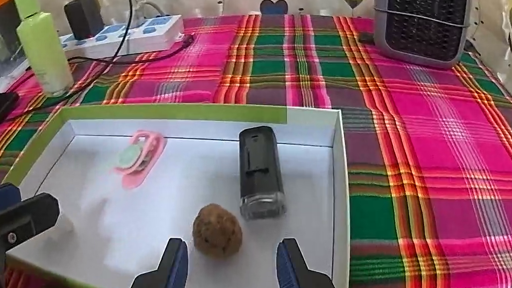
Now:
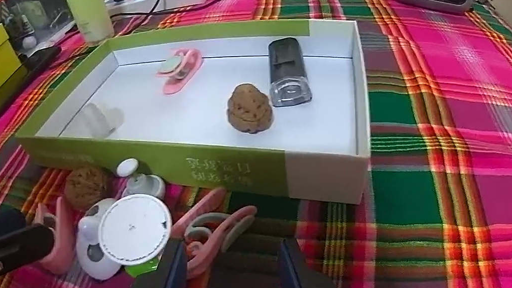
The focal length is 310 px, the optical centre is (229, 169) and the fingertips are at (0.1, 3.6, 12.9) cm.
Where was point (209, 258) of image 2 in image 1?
out of view
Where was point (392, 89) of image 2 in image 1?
[374, 191]
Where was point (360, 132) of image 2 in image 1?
[339, 258]
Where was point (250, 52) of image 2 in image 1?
[219, 135]
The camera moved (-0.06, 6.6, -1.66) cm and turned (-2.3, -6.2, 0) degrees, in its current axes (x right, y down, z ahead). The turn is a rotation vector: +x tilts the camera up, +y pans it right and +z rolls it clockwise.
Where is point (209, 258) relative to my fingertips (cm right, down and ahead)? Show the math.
Same point in image 1: out of view, so can't triangulate
Depth by eye ≈ 13.5 cm
Right of the camera = (x - centre x) · depth / focal length = (209 - 229) · 13.5 / 310 = -0.9 cm
Down from the camera = (y - centre y) · depth / focal length = (258 - 169) · 13.5 / 310 = 3.9 cm
From the fingertips = (right, down, depth) - fingertips = (-0.9, 3.9, 13.5) - (0.1, 3.6, 12.9) = (-1.0, 0.3, 0.6) cm
If I closed now, would that point be between the fingertips? yes
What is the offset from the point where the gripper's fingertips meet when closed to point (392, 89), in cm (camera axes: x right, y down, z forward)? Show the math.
Same point in image 1: (374, 191)
Lens distortion: too large to triangulate
Depth by eye ≈ 20.0 cm
Right of the camera ≈ 12.0 cm
Down from the camera ≈ -6.0 cm
From the fingertips = (right, down, depth) - fingertips = (12.0, -6.0, 20.0) - (0.1, 3.6, 12.9) = (11.9, -9.6, 7.1) cm
If I closed now, would that point be between the fingertips? no
